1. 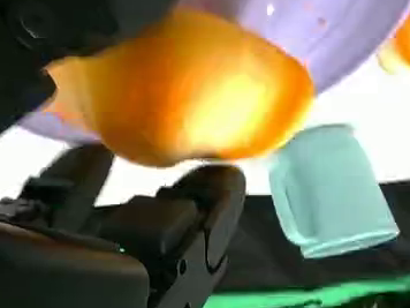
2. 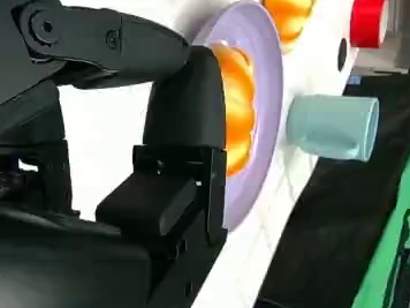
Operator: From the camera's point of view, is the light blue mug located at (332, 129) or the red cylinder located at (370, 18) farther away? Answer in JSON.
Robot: {"value": "red cylinder"}
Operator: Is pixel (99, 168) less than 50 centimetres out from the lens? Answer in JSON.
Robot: {"value": true}
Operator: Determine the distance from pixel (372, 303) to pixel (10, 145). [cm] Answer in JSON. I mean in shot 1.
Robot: {"value_cm": 465.2}
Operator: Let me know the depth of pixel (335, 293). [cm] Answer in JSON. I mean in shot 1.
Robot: {"value_cm": 96.2}
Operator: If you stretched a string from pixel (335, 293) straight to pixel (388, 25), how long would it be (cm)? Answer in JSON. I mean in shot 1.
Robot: {"value_cm": 84.1}
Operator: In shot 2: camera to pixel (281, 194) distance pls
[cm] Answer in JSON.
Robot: {"value_cm": 61.8}
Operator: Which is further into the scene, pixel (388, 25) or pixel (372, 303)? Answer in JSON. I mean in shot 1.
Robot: {"value": "pixel (372, 303)"}
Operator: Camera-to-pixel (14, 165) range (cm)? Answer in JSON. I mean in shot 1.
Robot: {"value_cm": 33.5}
